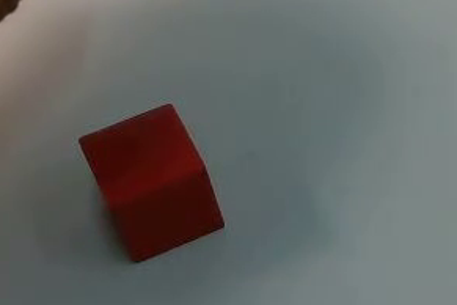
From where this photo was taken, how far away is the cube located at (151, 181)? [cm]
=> Approximately 44.7 cm.
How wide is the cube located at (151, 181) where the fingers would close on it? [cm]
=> Approximately 4.9 cm.
